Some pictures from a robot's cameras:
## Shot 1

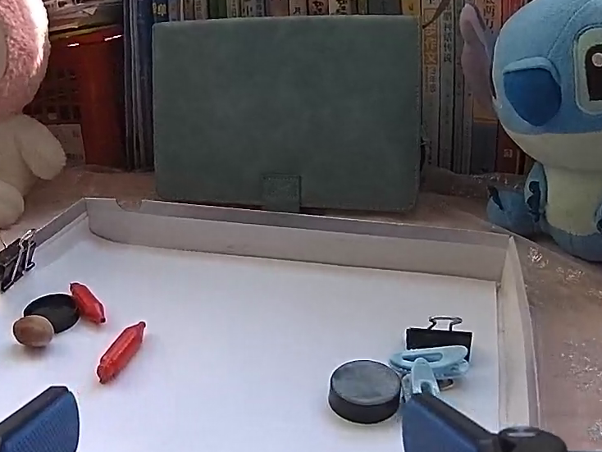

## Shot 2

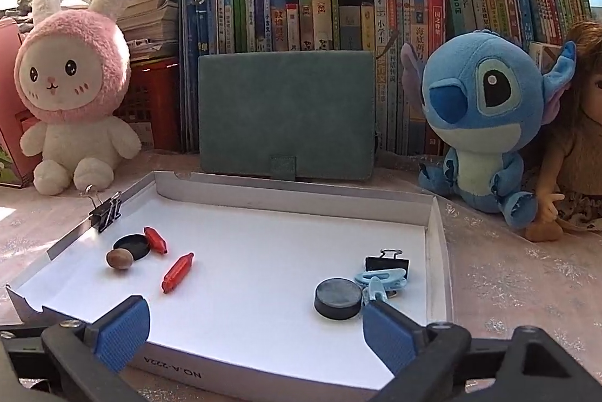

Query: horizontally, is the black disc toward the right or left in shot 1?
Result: left
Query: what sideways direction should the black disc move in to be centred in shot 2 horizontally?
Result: right
